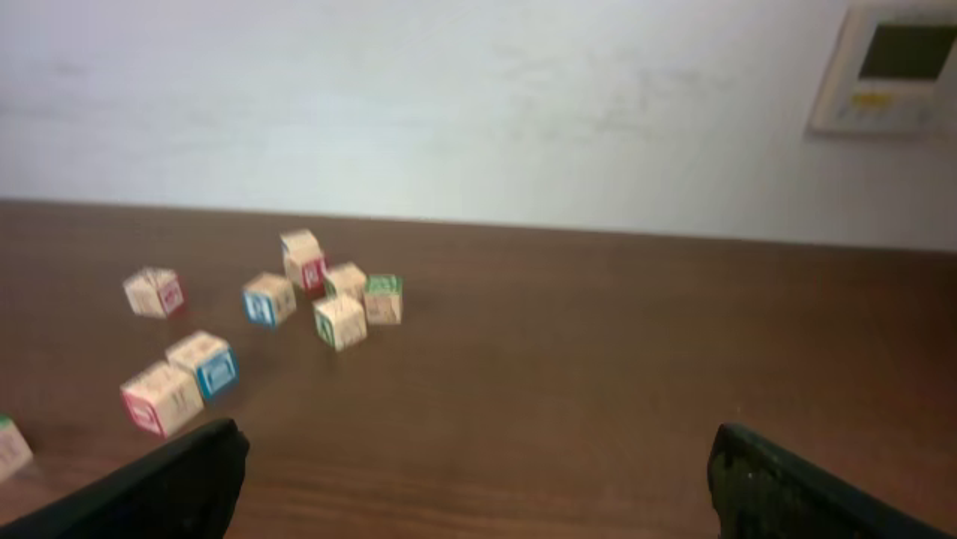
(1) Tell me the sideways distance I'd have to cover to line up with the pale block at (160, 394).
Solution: left 19.9 cm
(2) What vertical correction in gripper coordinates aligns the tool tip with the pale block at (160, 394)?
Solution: down 12.8 cm
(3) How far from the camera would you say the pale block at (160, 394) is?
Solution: around 30.4 cm
